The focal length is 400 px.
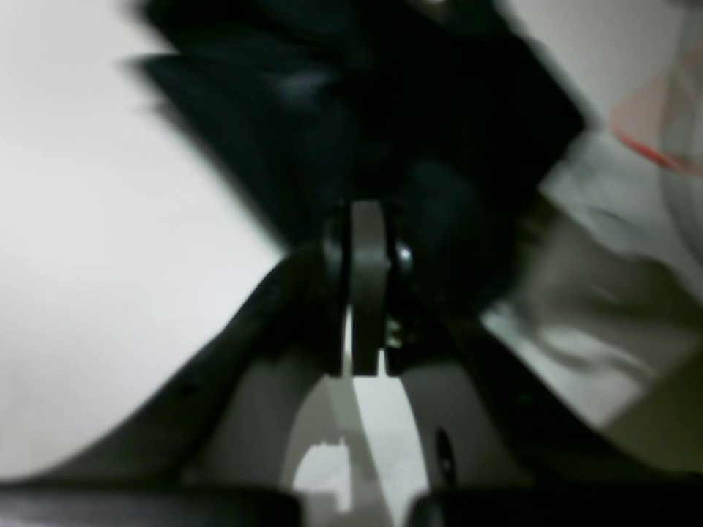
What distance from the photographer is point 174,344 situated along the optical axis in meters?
0.196

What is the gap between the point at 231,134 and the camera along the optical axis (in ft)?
0.788

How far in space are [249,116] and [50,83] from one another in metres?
0.111

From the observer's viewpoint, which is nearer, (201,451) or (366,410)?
(201,451)

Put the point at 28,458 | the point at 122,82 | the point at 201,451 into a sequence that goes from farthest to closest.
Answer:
the point at 122,82
the point at 28,458
the point at 201,451

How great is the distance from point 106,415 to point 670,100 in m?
0.418

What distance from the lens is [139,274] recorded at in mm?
205

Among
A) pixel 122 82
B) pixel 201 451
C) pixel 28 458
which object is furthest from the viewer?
pixel 122 82

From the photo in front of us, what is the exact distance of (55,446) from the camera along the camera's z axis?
0.174m

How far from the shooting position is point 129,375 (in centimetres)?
18.8

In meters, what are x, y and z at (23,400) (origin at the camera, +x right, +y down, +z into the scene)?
(-0.145, 0.061, 0.177)

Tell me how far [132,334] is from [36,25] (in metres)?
0.201

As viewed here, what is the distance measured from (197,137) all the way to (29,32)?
120mm

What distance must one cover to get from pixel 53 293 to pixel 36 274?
1.2cm

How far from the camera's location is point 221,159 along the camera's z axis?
23.4cm

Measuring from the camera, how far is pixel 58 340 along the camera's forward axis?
0.617 ft

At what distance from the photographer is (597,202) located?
0.902 feet

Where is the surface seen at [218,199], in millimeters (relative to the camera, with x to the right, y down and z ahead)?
(-74, -36, 226)

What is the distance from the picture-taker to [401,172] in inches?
10.19

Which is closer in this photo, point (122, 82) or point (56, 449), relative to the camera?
point (56, 449)

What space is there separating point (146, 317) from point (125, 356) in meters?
0.020

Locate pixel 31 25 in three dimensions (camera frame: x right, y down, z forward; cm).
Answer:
(-19.1, -14.2, 24.2)
